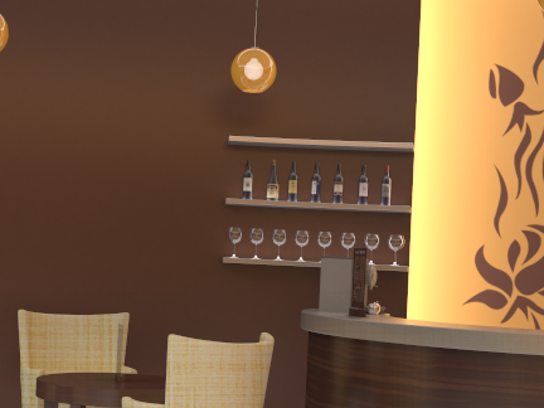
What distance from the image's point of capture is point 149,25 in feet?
26.8

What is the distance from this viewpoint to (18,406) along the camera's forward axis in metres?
7.80

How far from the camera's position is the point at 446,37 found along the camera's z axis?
8941 millimetres

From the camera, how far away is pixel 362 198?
26.3 feet

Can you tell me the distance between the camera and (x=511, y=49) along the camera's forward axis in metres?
8.78

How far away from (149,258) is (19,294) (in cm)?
96

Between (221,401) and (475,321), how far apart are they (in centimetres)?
388

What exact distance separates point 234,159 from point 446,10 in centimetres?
217

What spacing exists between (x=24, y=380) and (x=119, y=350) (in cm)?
82

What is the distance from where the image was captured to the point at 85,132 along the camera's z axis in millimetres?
8027

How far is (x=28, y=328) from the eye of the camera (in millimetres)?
6935

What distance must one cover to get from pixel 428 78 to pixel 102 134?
2.67m

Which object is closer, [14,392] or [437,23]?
[14,392]

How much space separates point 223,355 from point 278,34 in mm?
3610

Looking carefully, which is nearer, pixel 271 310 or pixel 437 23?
pixel 271 310

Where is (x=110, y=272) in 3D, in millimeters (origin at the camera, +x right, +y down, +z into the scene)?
(-1172, 497, 8025)

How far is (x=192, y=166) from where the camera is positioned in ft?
26.8

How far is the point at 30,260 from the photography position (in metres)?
7.88

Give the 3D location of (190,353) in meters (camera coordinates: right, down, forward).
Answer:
(-0.38, 0.70, 5.22)

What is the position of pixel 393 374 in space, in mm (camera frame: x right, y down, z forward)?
(625, 880, 5755)
